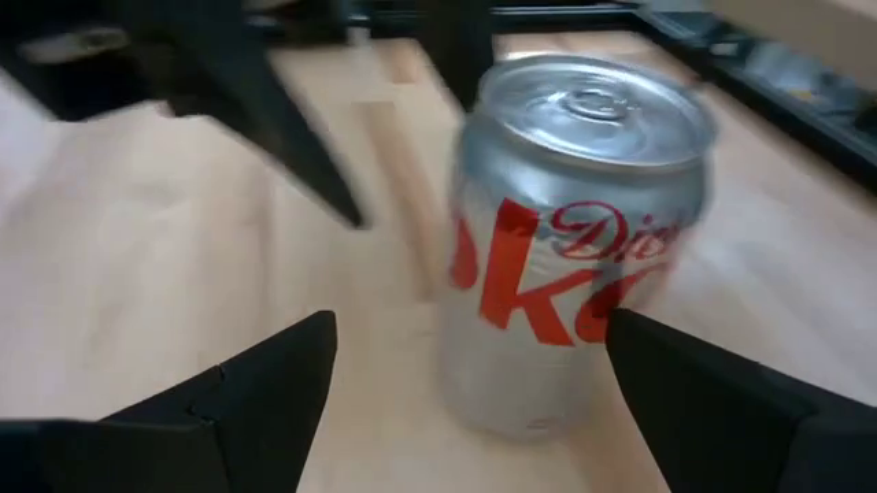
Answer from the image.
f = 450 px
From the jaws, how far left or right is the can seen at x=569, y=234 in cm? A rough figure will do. Close to 2 cm to the right.
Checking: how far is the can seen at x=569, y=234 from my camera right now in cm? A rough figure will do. Roughly 9 cm from the viewpoint.
